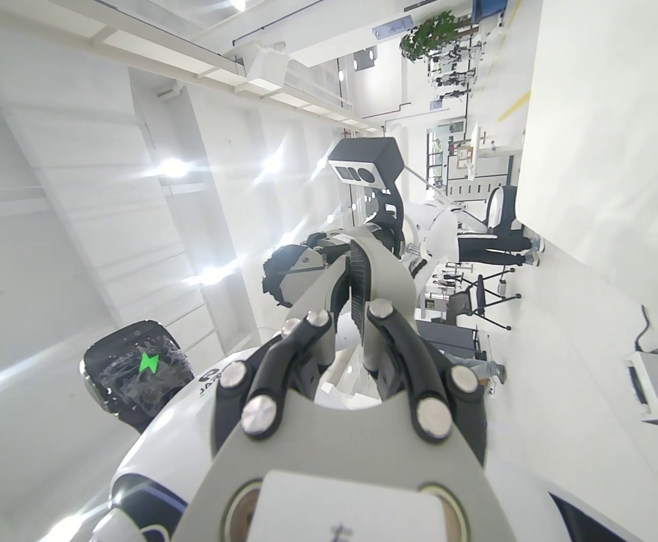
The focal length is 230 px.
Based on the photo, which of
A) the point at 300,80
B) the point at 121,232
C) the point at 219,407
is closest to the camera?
the point at 219,407

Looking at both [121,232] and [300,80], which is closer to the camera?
[121,232]

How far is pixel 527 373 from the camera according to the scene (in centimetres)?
235.0

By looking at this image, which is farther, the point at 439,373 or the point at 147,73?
the point at 147,73

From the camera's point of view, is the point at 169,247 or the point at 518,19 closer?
the point at 518,19

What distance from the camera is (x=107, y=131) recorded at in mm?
3396

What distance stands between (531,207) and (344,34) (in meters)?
5.142

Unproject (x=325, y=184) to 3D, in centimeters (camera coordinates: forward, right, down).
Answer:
(690.8, -71.1, -209.2)

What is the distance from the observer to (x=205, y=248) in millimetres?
4584

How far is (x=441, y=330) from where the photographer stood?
450.0 centimetres

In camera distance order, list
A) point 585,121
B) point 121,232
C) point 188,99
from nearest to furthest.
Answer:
1. point 585,121
2. point 121,232
3. point 188,99

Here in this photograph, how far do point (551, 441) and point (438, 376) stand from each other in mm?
2721

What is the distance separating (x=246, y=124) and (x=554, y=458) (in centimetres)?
659.0

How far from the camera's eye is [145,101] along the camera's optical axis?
3.826 metres

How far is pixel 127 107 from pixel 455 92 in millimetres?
6867

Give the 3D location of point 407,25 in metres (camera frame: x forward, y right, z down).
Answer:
(4.017, 1.027, -3.991)

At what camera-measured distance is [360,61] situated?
6.522 meters

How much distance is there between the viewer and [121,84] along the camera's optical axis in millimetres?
3500

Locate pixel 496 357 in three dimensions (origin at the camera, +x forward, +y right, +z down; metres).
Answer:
(3.465, 2.236, 1.580)

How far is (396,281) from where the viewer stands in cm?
9.8

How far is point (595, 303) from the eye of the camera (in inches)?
54.98

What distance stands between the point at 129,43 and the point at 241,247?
11.364ft

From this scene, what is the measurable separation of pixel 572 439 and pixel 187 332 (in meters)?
5.343
